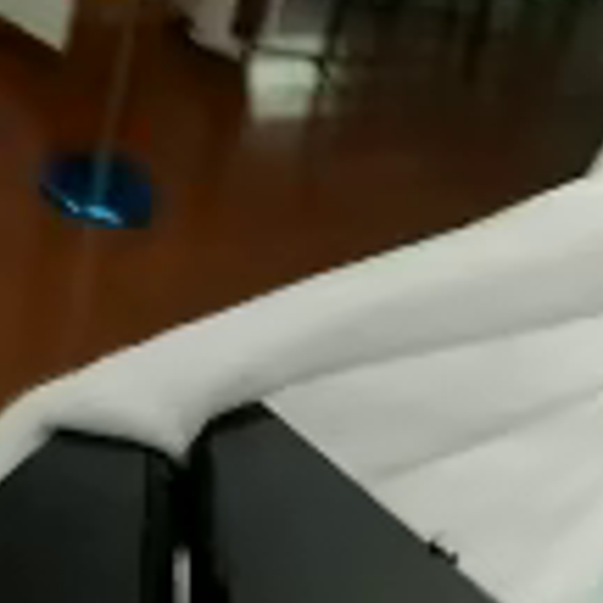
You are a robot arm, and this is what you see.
Need depth of the spot at 75,170 from the camera. Report lengths in metres.
Answer: ~2.22 meters
The spot at 298,136 vs the spot at 488,41: is the first one farther from the camera? Yes or no?
Answer: no
How far is the spot at 561,8 from where the picture was taken? Report lengths in metres.
Answer: ~3.62 meters
At what distance from the camera does the spot at 494,97 appear? Report lengths in metres.
Answer: ~3.00 meters
